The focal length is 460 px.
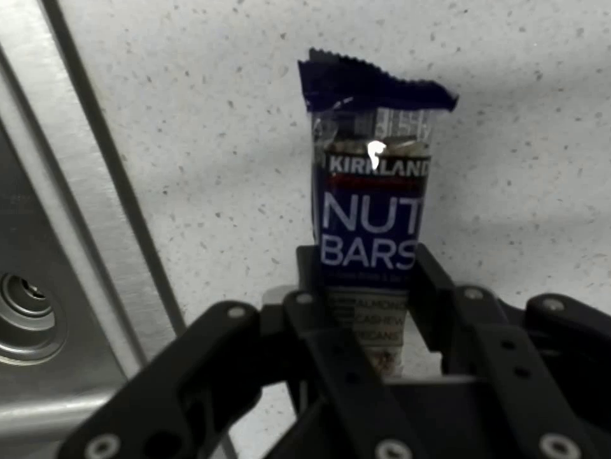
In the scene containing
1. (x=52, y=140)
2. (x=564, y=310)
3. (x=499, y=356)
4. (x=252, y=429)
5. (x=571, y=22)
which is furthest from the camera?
(x=252, y=429)

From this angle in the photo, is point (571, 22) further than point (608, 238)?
No

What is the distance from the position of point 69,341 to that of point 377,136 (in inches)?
16.01

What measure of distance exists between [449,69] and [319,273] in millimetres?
107

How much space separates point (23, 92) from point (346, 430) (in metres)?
0.204

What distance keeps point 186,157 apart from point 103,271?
80mm

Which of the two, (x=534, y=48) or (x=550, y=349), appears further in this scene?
(x=534, y=48)

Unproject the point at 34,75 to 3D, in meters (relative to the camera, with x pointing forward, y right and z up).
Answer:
(0.195, -0.118, 0.067)

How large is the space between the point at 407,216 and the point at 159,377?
0.083 meters

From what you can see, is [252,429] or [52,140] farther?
[252,429]

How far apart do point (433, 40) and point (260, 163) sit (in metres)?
0.089

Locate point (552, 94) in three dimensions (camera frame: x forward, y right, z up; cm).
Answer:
(19.9, 10.2, 5.6)

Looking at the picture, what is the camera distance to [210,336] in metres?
0.109

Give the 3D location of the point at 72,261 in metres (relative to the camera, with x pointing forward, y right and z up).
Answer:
(0.240, -0.124, -0.017)

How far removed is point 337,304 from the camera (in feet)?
0.500

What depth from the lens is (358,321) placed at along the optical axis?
15.5 cm

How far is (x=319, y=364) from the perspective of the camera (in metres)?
0.092

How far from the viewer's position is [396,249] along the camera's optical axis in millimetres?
145

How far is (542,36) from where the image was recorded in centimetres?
18.9

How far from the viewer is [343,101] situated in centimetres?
13.2

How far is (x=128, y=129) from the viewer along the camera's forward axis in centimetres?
20.7

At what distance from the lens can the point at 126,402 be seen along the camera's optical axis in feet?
0.285

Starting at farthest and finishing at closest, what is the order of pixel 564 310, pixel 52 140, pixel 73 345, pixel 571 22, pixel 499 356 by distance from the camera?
pixel 73 345 → pixel 52 140 → pixel 571 22 → pixel 564 310 → pixel 499 356
